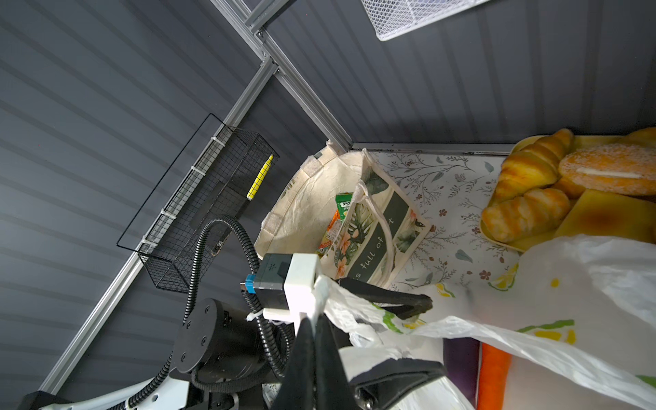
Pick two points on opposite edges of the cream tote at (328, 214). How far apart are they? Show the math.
True size ≈ 30.5 cm
Opposite edges: (287, 185), (402, 267)
Apparent size = √((402 − 287)² + (267 − 185)²) = 141 px
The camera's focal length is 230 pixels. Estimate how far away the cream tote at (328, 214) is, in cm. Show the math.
Depth = focal length × true size ÷ apparent size = 230 × 30.5 ÷ 141 = 49.8 cm
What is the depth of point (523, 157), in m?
0.402
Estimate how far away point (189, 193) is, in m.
0.587
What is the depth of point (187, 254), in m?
0.602
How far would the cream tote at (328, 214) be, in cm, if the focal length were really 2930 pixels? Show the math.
Depth = focal length × true size ÷ apparent size = 2930 × 30.5 ÷ 141 = 633.8 cm
